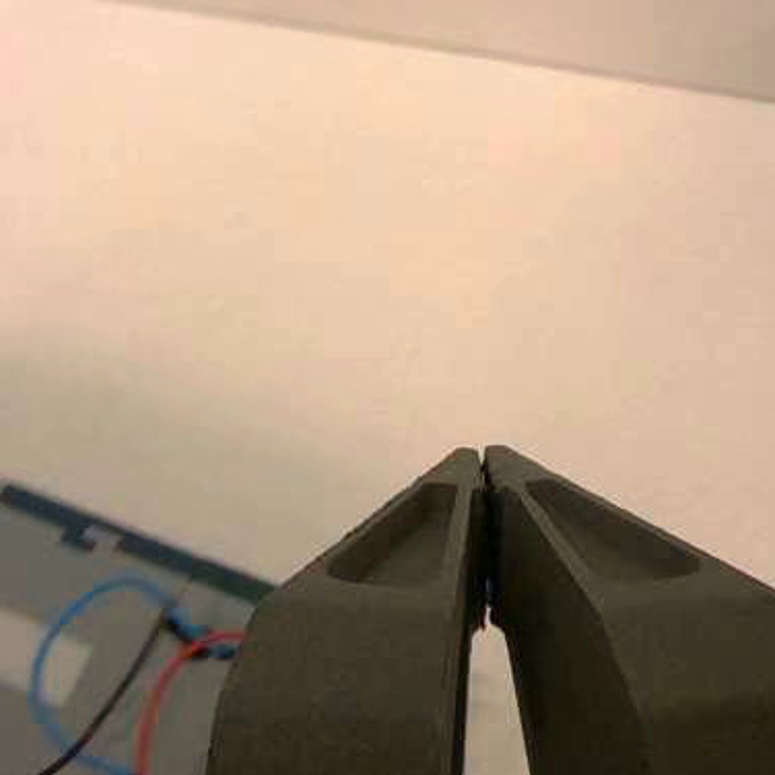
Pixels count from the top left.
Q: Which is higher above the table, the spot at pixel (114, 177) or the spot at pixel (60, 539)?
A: The spot at pixel (60, 539)
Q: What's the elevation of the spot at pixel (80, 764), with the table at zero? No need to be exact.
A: About 0.08 m
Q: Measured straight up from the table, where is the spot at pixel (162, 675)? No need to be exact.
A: About 0.08 m
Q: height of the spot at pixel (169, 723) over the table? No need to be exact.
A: About 0.09 m
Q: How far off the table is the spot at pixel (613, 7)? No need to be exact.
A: About 0.05 m
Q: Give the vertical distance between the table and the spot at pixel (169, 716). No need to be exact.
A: About 0.08 m
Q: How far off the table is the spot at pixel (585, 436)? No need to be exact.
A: About 0.00 m
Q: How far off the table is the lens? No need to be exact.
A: About 0.43 m
